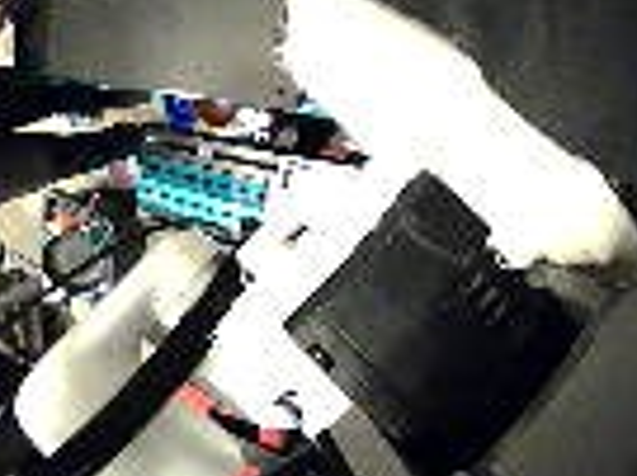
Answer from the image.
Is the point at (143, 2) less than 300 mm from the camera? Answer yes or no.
no
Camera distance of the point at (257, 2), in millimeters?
Approximately 370 mm.
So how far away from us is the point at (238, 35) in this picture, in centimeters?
Its depth is about 38.9 cm.
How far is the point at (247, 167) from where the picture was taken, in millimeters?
That's 550 mm.
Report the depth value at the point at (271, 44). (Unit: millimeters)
The depth is 390 mm.
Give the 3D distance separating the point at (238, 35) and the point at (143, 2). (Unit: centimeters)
Around 15.2 cm.
